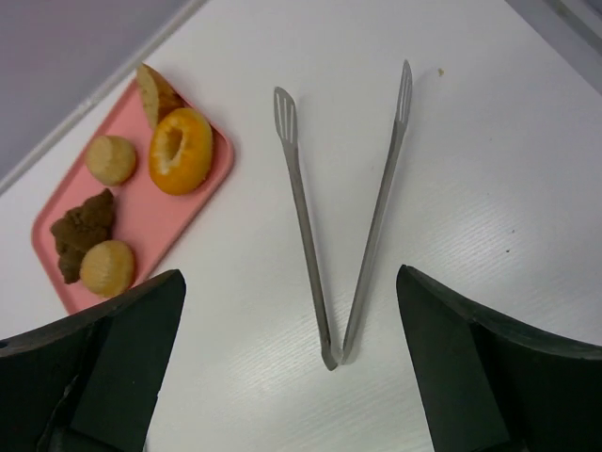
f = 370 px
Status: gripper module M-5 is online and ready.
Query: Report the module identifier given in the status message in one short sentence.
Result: The module identifier is M-5.
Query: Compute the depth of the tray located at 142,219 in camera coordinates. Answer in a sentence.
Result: The camera sees the tray located at 142,219 at a depth of 18.0 inches.
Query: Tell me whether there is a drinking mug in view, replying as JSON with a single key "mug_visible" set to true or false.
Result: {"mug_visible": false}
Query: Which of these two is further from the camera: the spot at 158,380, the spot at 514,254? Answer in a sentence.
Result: Depth comparison of the spot at 158,380 and the spot at 514,254: the farther is the spot at 514,254.
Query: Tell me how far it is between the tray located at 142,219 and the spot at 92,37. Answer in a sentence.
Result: The tray located at 142,219 and the spot at 92,37 are 9.9 inches apart.
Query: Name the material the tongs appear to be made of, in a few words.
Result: Shiny metal, probably steel
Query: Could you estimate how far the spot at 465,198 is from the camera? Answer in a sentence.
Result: The distance from the camera to the spot at 465,198 is 12.4 inches.
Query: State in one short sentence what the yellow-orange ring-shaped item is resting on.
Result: The yellow-orange ring-shaped item is on the pink tray.
